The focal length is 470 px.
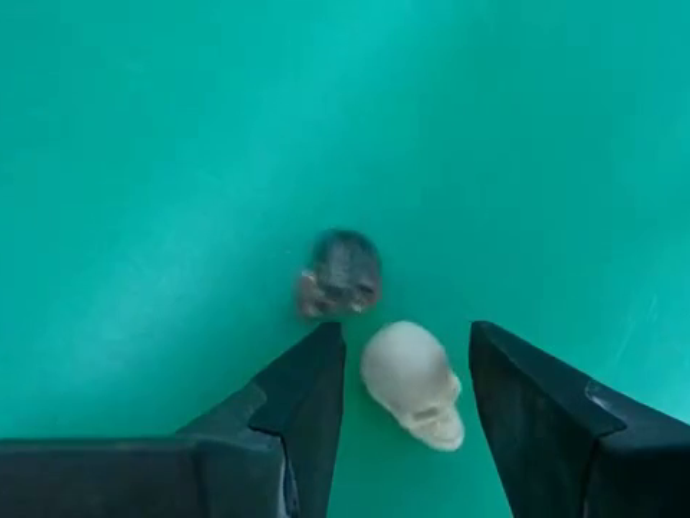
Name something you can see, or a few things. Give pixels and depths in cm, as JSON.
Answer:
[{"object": "dark trinket", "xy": [341, 274], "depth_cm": 11.2}, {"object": "white skull", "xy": [413, 384], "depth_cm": 10.3}]

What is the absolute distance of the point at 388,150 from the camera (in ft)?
0.419

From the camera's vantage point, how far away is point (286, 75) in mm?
125

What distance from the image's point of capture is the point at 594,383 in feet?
0.236

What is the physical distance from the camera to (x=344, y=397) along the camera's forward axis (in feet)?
0.355

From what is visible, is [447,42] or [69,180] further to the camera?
[447,42]

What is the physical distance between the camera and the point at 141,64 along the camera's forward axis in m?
0.116

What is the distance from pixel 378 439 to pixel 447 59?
110 millimetres

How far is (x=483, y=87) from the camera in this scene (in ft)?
0.464

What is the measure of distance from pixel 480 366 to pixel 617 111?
0.114 meters

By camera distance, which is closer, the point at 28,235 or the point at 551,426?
the point at 551,426

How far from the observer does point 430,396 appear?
104mm

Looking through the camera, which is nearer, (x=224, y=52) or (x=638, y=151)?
(x=224, y=52)

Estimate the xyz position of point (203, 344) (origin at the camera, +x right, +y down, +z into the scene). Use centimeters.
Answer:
(-3.2, 1.9, 10.6)

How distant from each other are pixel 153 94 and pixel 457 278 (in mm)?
90

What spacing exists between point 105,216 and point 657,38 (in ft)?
0.637

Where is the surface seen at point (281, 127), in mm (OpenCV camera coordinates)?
(-16, -34, 121)

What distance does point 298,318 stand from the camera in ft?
0.367
